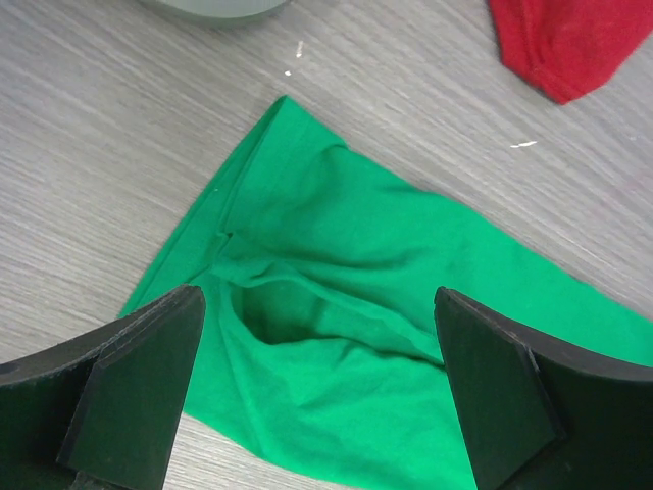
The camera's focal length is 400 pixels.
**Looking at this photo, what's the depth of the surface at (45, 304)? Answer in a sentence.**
Seen from the camera, the surface at (45, 304) lies at a depth of 23.8 cm.

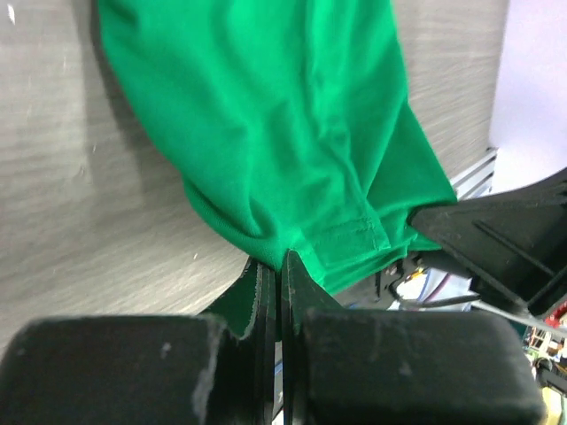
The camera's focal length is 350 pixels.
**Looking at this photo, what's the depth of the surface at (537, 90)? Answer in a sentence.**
Seen from the camera, the surface at (537, 90) lies at a depth of 53.3 cm.

